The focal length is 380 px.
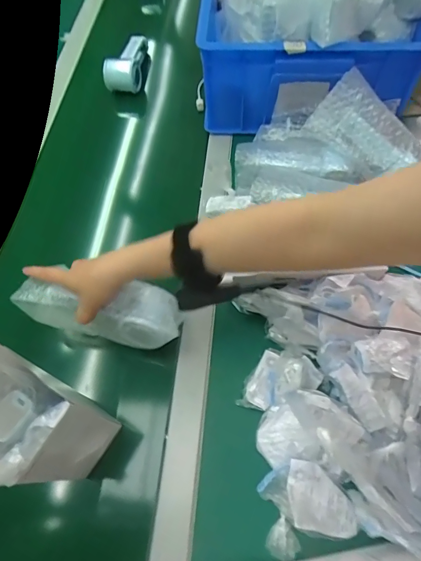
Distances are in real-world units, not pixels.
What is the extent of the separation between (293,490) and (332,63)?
56.1 centimetres

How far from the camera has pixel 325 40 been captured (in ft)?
1.65

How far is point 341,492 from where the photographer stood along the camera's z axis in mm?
409

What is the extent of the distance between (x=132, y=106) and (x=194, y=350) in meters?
0.55

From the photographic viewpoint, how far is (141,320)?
444 mm

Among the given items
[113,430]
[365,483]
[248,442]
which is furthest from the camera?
[248,442]

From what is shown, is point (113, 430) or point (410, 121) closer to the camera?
point (113, 430)

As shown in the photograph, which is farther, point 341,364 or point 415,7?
point 415,7

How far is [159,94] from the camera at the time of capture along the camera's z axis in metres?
1.49

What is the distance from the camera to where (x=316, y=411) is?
40.6 centimetres

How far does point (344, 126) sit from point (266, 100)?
0.13 metres

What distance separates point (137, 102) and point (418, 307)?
641 mm

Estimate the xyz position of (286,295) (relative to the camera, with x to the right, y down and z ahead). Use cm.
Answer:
(9.4, 1.9, 46.3)

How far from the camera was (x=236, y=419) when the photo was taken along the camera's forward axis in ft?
1.68

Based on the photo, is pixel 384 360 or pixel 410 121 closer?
pixel 384 360

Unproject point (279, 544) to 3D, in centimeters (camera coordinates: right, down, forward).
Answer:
(7.3, 27.8, 39.8)

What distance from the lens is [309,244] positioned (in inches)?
12.58

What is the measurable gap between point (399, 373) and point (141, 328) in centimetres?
28.7

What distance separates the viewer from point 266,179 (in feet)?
1.81

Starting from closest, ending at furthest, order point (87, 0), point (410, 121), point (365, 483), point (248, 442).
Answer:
point (365, 483) → point (248, 442) → point (87, 0) → point (410, 121)

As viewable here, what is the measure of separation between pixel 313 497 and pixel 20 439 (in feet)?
0.98

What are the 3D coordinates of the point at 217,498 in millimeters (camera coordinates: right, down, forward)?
(9, 272, 471)

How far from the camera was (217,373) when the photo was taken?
0.52 m
